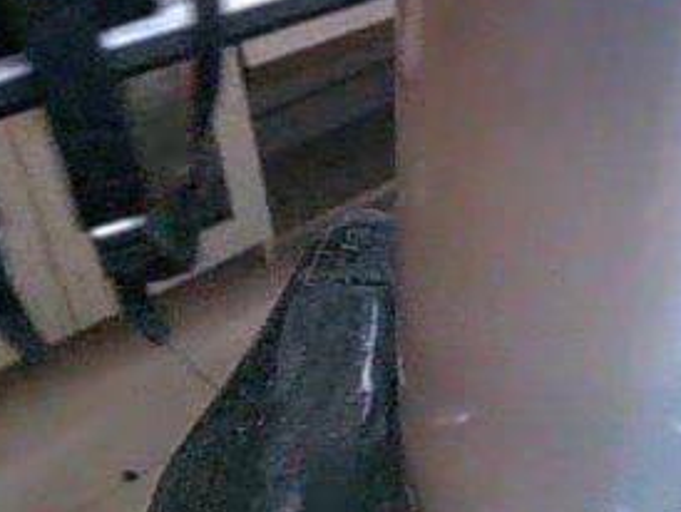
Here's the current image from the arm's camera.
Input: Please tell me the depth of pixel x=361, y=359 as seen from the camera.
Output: The z-distance from the camera to pixel x=361, y=359 is 2.6 in.
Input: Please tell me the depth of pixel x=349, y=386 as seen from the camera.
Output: The z-distance from the camera to pixel x=349, y=386 is 2.6 in.
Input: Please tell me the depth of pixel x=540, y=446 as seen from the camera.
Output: The z-distance from the camera to pixel x=540, y=446 is 2.4 in.
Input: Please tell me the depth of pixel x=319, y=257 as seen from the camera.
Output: The z-distance from the camera to pixel x=319, y=257 is 3.0 in.
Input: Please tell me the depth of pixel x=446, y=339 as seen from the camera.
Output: The z-distance from the camera to pixel x=446, y=339 is 2.4 in.
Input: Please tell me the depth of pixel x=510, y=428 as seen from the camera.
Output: The z-distance from the camera to pixel x=510, y=428 is 2.4 in.
